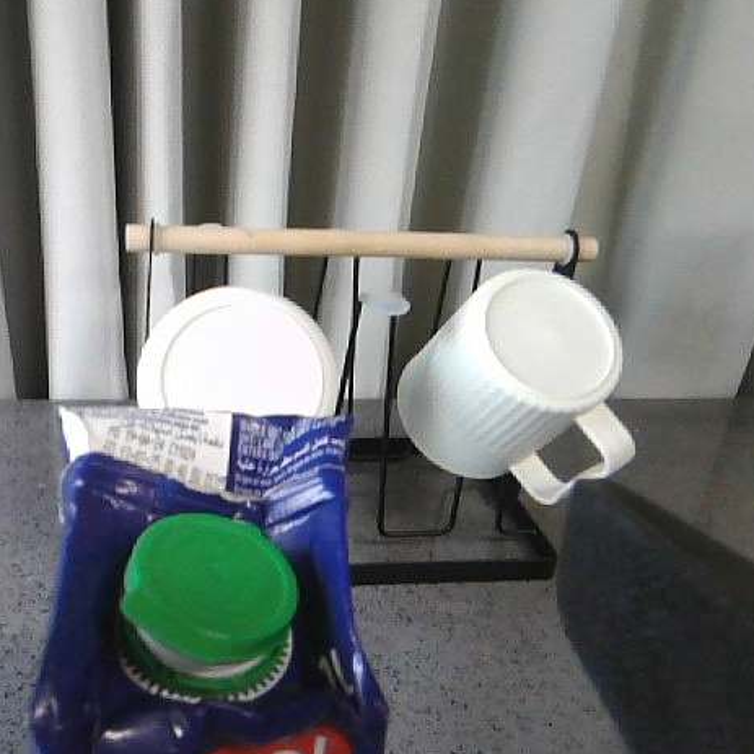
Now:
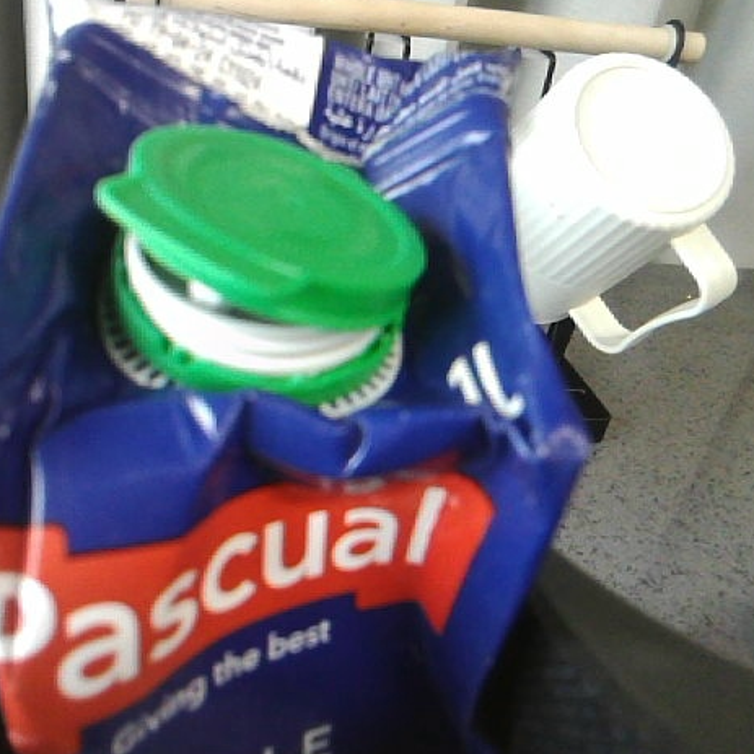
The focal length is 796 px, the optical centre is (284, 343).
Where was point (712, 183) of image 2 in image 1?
[601, 371]
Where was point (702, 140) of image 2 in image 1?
[593, 335]
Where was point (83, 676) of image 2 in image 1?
out of view
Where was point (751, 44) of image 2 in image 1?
[664, 212]
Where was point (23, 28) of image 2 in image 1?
[41, 236]
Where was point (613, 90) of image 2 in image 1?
[517, 299]
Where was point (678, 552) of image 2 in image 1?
hidden
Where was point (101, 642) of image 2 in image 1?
out of view
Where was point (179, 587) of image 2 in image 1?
out of view
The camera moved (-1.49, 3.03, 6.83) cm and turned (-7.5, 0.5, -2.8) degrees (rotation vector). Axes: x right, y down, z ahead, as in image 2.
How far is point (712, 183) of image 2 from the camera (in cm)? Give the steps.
In image 1: (601, 371)
Lens distortion: small
With the camera's turn undone = (601, 371) rotated by (7.5, -0.5, 2.8) degrees = (595, 282)
Parallax in x = 595 - 712 = -117 px
Pixels from centre = 595 - 284 = 311 px
Depth = (focal length · move right - pixels from centre · move ahead) / parallax = (796 · (-1.49) - 311 · 6.83) / (-117) = (-1186.04 - 2124.13) / (-117) = -3310.17 / (-117) = 28.3 cm
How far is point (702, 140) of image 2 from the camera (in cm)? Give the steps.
In image 1: (593, 335)
Lens distortion: small
With the camera's turn undone = (593, 335) rotated by (7.5, -0.5, 2.8) degrees = (590, 245)
Parallax in x = 590 - 702 = -112 px
Pixels from centre = 590 - 284 = 306 px
Depth = (focal length · move right - pixels from centre · move ahead) / parallax = (796 · (-1.49) - 306 · 6.83) / (-112) = (-1186.04 - 2089.98) / (-112) = -3276.02 / (-112) = 29.3 cm
